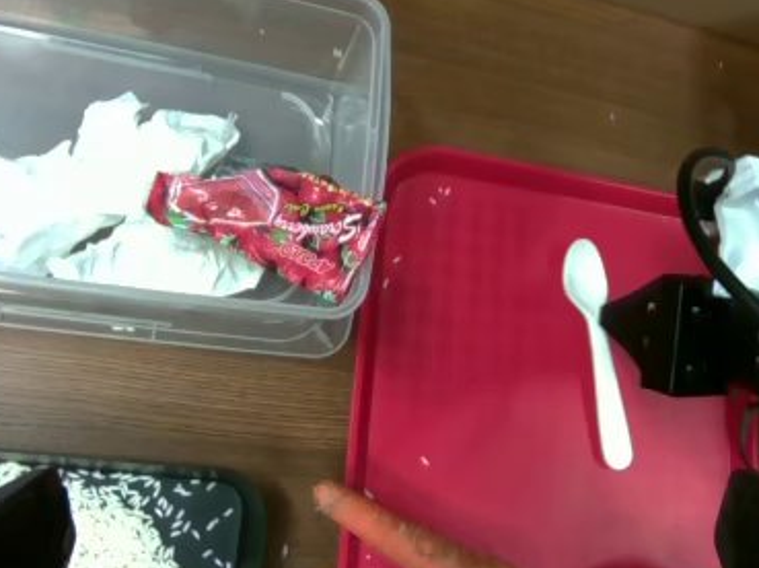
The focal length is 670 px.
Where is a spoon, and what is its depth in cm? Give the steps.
Position in the image: (585, 266)
Opposite edges: (578, 239), (614, 467)
Span in pixels = √((614 - 578)² + (467 - 239)²) = 231 px
Physical span ≈ 16.0 cm
Depth = focal length × physical span / span in pixels = 670 × 16.0 / 231 = 46.4 cm
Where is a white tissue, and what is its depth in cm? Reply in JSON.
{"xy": [163, 258], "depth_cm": 38.4}
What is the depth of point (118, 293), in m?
0.359
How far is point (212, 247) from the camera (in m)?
0.385
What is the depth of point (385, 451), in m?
0.415
